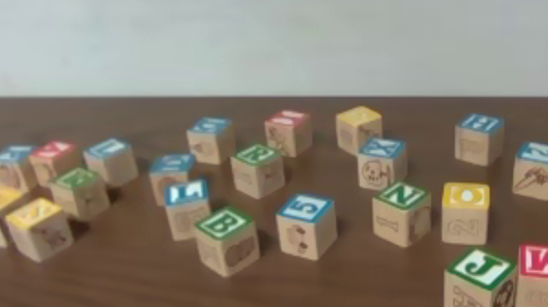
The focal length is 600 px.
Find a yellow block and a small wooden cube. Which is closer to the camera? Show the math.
Yellow block: pixel (468, 196), depth ≈ 39.2 cm
Small wooden cube: pixel (479, 276), depth ≈ 32.4 cm
Compare the depths: 32.4 < 39.2
Answer: small wooden cube
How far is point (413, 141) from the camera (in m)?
0.533
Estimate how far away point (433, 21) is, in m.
0.579
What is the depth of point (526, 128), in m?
0.538
